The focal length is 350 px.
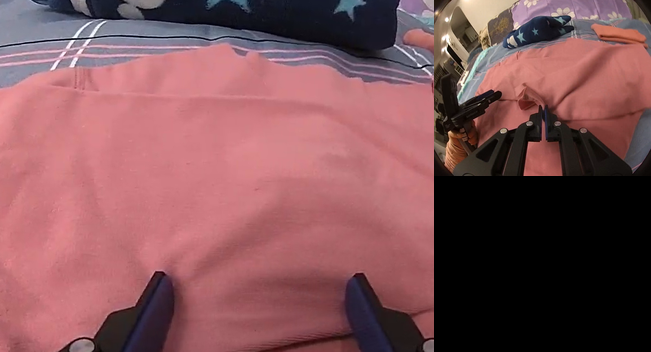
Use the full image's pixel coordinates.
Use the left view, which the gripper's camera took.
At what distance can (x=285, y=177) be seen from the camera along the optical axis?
15.0 cm

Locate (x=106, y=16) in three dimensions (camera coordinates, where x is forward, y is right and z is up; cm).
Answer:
(30.5, -11.2, 15.6)

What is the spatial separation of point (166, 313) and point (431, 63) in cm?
35.1

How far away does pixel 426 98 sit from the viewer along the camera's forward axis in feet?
0.767

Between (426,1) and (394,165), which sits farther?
(426,1)

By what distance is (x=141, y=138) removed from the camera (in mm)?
160

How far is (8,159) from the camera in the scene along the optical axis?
140 mm

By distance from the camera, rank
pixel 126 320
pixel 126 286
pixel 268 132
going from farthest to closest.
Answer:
pixel 268 132 → pixel 126 286 → pixel 126 320

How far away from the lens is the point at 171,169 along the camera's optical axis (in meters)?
0.148

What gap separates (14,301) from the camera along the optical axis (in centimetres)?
9.8

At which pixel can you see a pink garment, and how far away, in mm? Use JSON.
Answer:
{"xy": [209, 177], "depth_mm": 147}

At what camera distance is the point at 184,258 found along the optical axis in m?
0.120

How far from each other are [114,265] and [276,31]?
23.3 centimetres

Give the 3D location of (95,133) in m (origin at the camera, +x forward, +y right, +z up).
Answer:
(0.158, -0.059, 0.021)

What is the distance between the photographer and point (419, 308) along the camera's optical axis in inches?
4.45

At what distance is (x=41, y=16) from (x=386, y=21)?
1.106 ft

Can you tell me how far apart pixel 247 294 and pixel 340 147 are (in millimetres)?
96

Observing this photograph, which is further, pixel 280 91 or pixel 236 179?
pixel 280 91
